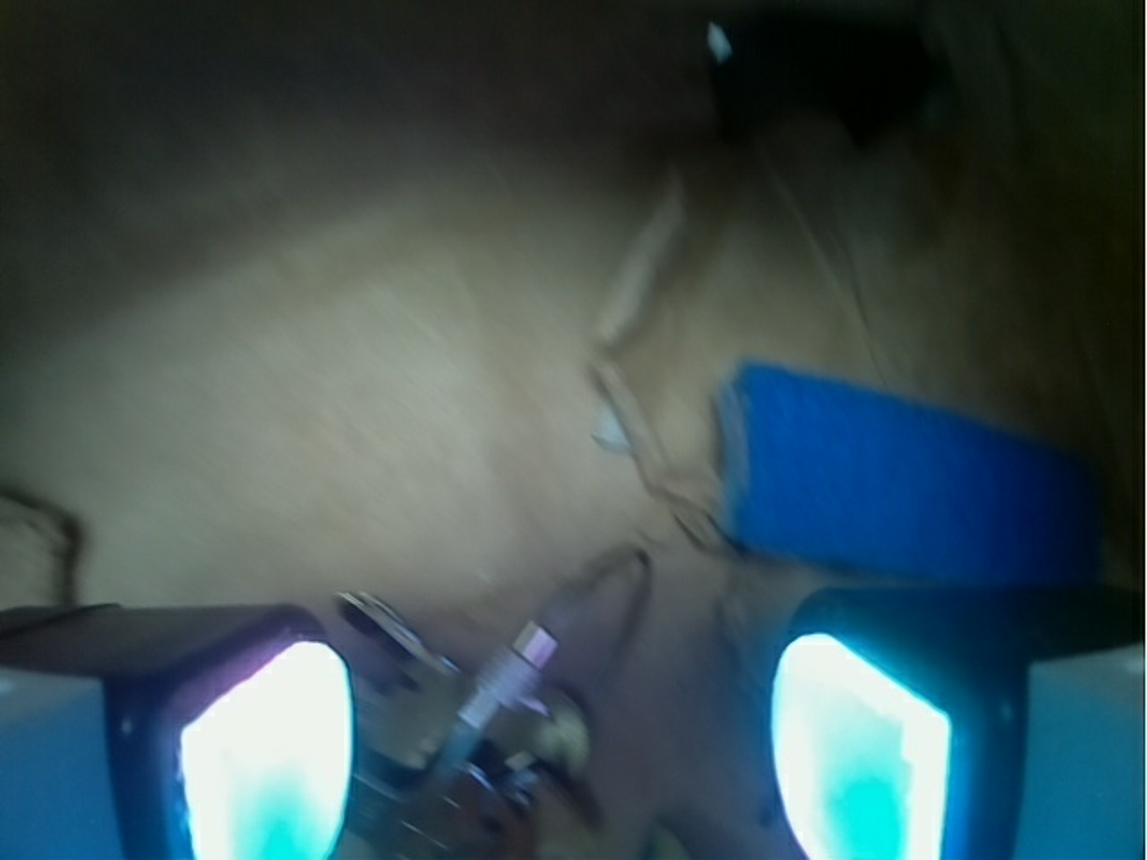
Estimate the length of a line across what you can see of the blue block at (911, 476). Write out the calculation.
Actual span ≈ 2.6 cm
Edge pixels: (893, 573), (925, 408)
Span in pixels = √((925 − 893)² + (573 − 408)²) = 168 px
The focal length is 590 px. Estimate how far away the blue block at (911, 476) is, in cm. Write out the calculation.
Depth = focal length × actual span / span in pixels = 590 × 2.6 / 168 = 9.1 cm
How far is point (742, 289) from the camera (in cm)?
11.3
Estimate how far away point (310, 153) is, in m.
0.099
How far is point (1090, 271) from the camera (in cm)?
8.5
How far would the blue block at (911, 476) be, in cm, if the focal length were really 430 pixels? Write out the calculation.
Depth = focal length × actual span / span in pixels = 430 × 2.6 / 168 = 6.7 cm
